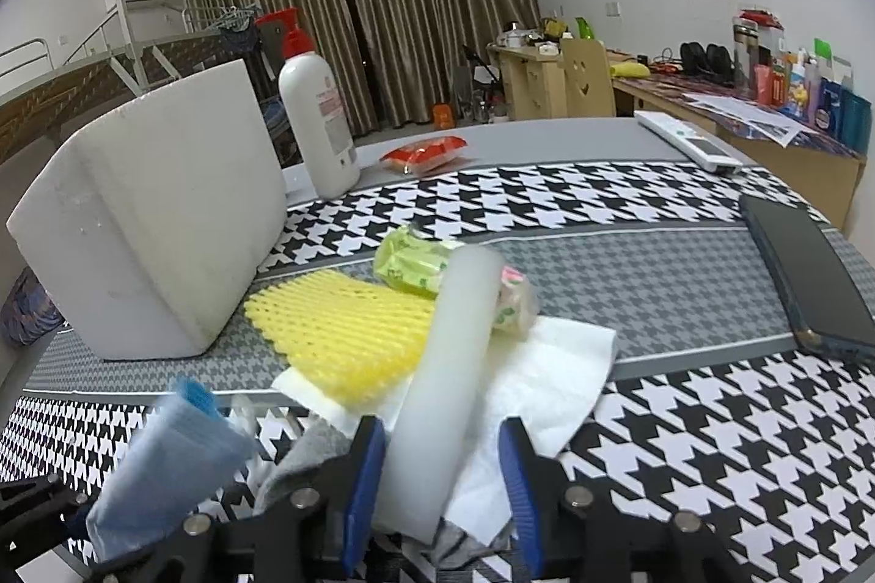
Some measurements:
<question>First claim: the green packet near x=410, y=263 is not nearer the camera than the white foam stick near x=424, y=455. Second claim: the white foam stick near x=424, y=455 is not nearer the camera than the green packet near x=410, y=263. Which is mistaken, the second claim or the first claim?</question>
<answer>The second claim.</answer>
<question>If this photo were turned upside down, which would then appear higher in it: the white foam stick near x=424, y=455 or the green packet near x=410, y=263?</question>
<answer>The white foam stick.</answer>
